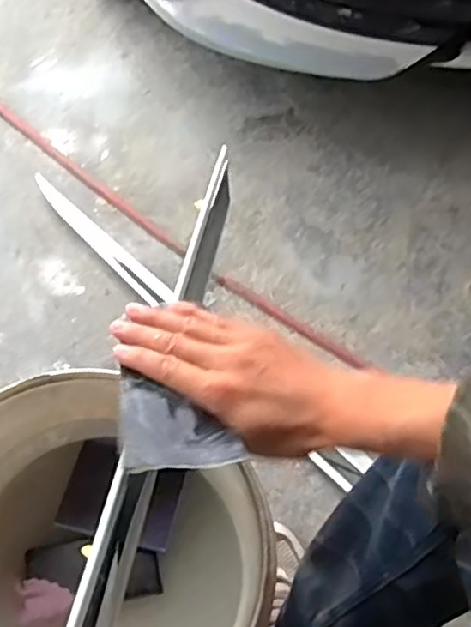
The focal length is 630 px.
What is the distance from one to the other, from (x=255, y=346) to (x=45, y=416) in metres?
0.26

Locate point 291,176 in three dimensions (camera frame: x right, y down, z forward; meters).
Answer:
(0.090, -0.234, 1.142)

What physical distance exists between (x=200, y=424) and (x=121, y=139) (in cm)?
85.8

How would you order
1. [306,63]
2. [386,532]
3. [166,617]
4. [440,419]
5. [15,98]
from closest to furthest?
[440,419] → [386,532] → [166,617] → [306,63] → [15,98]

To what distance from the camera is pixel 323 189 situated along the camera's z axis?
1.12 meters

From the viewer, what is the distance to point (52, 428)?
615 millimetres

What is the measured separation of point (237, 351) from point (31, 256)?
71.0cm

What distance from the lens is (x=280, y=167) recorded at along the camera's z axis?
45.48 inches

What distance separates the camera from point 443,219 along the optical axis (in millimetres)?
1098

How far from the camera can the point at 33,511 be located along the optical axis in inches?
27.23

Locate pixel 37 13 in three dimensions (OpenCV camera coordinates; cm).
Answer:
(-41.6, -61.5, 132.3)

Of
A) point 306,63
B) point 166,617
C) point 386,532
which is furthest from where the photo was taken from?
point 306,63

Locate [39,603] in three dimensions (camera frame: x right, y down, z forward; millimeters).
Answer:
(-189, 279, 570)

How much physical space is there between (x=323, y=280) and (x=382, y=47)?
1.104 feet

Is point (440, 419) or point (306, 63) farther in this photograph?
point (306, 63)

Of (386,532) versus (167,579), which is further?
(167,579)

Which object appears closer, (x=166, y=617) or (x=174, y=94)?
(x=166, y=617)

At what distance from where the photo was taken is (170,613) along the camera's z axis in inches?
28.53

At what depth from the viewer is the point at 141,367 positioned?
17.29 inches

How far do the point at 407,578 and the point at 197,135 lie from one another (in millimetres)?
848

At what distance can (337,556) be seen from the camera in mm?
608

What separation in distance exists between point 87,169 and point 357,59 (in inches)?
18.86

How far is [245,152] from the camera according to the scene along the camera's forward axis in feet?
3.85
